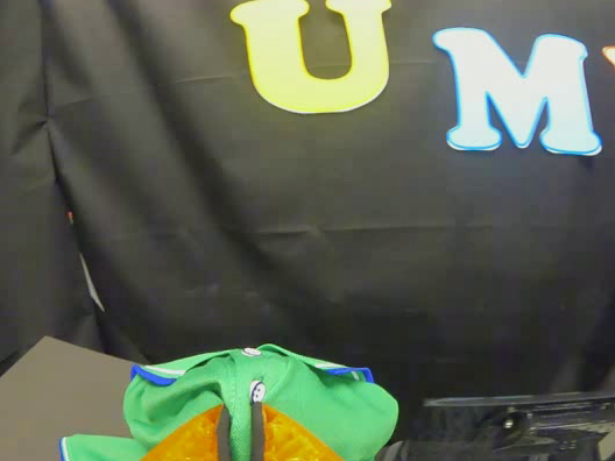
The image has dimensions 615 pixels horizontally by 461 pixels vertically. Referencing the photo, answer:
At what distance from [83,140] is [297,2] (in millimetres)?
602

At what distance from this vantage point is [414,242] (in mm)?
810

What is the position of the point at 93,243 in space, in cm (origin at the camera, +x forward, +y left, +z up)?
(84.2, 52.7, -3.1)

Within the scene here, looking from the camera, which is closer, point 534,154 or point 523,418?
point 523,418

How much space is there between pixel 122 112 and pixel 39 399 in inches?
27.67

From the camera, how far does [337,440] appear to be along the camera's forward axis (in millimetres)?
124

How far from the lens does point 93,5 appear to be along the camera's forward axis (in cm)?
64.2

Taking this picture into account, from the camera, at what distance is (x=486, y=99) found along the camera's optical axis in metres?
0.683

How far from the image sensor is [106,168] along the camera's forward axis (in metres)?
0.795

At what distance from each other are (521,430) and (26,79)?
1.143m

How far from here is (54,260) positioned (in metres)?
0.769

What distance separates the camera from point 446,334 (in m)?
0.863

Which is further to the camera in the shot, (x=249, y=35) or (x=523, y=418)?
(x=249, y=35)

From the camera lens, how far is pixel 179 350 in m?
0.993

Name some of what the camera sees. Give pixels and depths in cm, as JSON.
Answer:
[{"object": "black cloth wall", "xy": [311, 219], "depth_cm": 83.4}]

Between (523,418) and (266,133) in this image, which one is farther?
(266,133)

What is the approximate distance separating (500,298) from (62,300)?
1065mm

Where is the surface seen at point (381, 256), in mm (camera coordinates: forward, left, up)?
(834, -165, -64)
